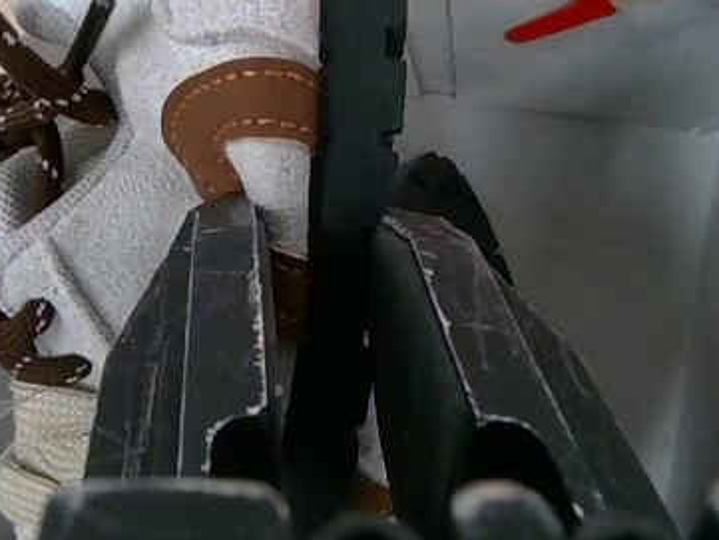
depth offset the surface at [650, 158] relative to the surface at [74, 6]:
9.7 centimeters
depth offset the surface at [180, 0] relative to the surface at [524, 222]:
-10.9 centimeters
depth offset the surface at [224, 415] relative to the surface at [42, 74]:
-4.6 centimeters
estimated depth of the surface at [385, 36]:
10.0 centimeters
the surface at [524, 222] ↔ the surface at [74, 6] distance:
13.1 centimeters
